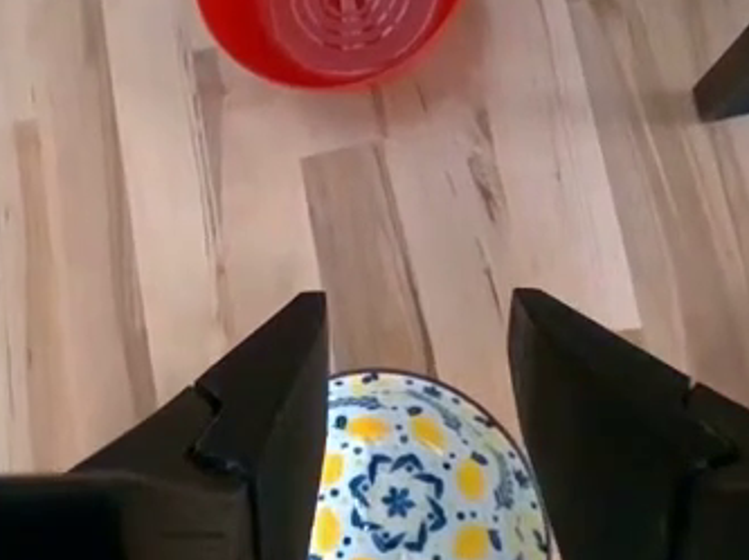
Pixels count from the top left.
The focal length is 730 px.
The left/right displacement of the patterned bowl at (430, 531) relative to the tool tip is 0.8 inches right.
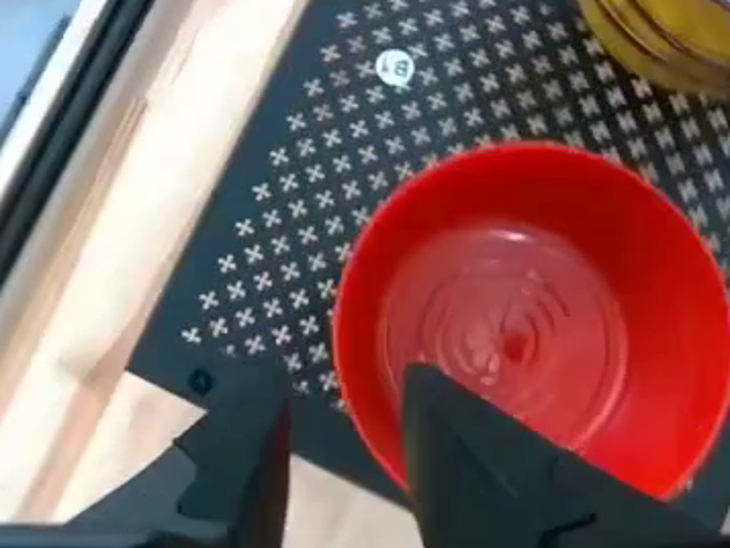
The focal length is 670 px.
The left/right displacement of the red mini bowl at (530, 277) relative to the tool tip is 2.9 inches right.
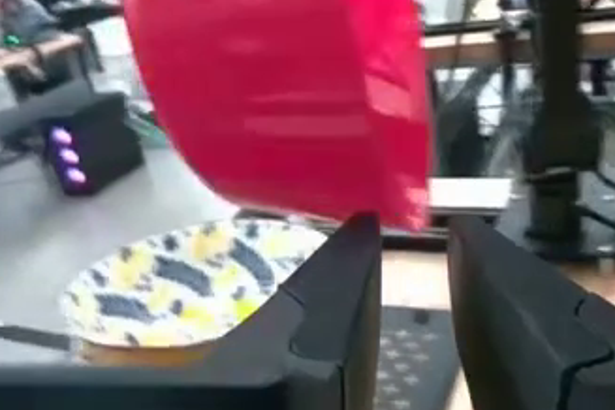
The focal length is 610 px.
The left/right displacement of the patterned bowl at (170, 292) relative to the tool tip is 4.5 inches left.
